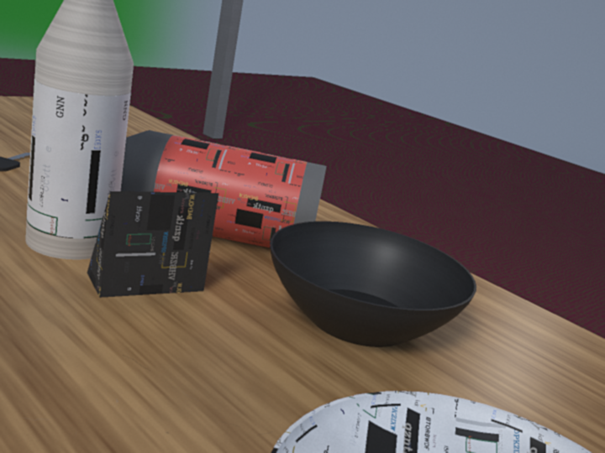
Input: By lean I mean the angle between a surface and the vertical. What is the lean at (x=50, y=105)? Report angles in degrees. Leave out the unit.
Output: 0
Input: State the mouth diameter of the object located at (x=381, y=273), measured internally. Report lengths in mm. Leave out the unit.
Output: 128
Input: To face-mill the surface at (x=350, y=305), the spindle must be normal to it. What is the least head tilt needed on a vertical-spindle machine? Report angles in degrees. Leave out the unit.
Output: 74
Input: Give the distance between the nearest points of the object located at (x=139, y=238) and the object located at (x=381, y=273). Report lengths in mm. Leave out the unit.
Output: 36
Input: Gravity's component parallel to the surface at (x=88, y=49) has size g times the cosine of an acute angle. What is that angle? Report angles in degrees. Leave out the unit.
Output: 24
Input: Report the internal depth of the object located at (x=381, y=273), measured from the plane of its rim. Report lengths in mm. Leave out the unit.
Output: 39
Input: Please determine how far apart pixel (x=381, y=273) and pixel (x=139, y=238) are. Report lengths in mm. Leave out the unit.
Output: 173
